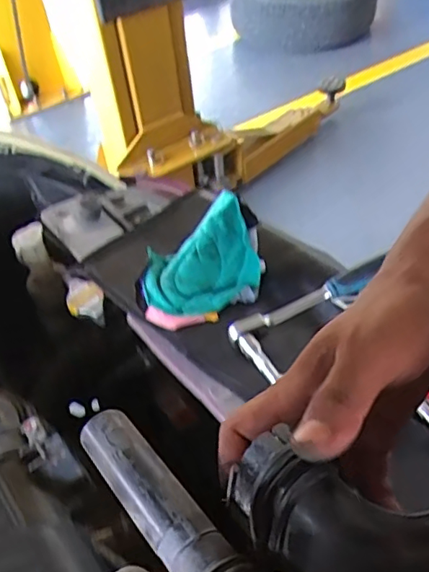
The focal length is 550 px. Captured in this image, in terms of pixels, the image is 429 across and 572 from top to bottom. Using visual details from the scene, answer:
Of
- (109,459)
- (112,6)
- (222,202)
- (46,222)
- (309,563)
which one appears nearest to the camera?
(309,563)

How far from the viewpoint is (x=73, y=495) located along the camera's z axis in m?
0.401

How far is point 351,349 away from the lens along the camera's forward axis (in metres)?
0.249

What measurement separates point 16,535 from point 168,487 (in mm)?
144

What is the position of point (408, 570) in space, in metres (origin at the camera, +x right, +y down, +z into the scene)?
(0.076, 0.111, 0.207)

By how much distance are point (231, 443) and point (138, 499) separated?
0.056m

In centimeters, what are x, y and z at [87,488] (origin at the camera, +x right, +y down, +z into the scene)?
(-9.5, 15.2, 40.6)

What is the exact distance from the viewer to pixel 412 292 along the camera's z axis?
0.273 meters

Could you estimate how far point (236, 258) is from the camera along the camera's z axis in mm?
589

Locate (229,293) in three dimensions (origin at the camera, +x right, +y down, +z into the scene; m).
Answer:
(0.016, 0.009, 0.578)

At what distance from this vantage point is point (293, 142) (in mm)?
2206

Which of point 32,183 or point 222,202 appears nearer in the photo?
point 222,202

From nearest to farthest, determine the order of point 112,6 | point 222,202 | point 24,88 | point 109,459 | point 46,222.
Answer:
point 109,459 → point 222,202 → point 46,222 → point 112,6 → point 24,88

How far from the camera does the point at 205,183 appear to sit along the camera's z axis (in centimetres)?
197.1

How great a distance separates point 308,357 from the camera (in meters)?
0.274

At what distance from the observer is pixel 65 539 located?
0.356 metres

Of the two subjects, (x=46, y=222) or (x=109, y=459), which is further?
(x=46, y=222)

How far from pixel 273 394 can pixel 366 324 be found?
6.2 cm

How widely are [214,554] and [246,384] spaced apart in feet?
0.861

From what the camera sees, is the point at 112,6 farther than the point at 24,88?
No

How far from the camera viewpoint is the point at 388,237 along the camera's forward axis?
8.141 ft

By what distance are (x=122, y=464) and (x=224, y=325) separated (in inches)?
11.74

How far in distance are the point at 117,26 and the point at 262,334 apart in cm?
135.0
